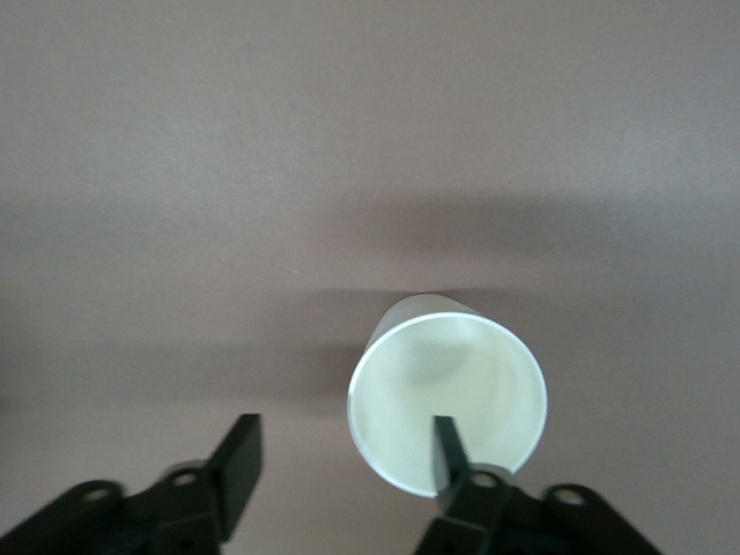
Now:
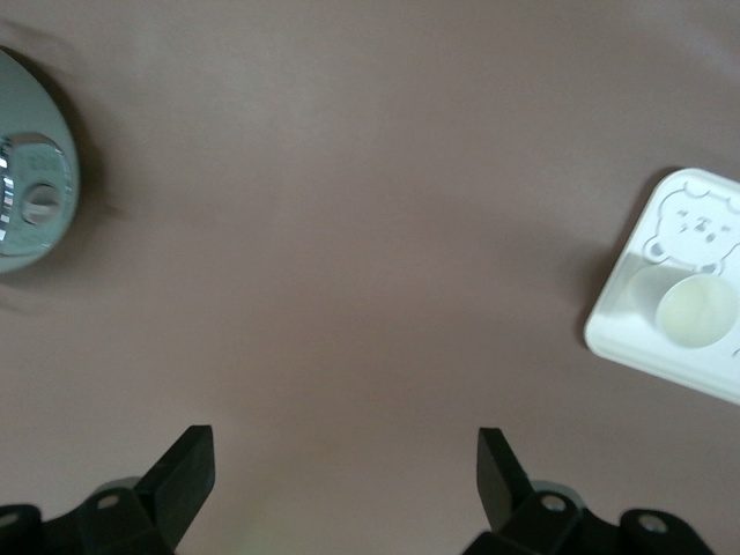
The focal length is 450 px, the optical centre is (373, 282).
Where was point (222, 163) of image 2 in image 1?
[155, 250]
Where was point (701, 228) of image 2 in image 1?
out of view
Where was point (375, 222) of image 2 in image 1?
[484, 273]
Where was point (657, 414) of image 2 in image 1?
out of view
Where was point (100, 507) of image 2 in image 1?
on the gripper
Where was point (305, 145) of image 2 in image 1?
[307, 164]
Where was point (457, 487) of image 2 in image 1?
out of view
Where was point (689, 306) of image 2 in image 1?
out of view
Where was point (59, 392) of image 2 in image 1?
out of view
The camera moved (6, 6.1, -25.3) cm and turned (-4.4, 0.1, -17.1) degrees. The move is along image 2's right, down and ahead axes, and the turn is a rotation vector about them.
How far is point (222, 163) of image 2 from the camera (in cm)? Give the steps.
Same point in image 1: (155, 250)
Lens distortion: small
With the camera's turn undone = (155, 250) rotated by (4.4, -0.1, 17.1) degrees = (175, 151)
Disparity in x = 175 − 222 = -47 px
Pixels from centre = 175 − 373 = -198 px
Depth = (focal length × move right − pixels from centre × move ahead) ÷ disparity = (450 × 6 − (-198) × (-25.3)) ÷ (-47) = (2700 − 5009.4) ÷ (-47) = -2309.4 ÷ (-47) = 49.1 cm
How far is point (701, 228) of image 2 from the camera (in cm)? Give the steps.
Same point in image 1: out of view, so can't triangulate
Depth ≈ 48.0 cm
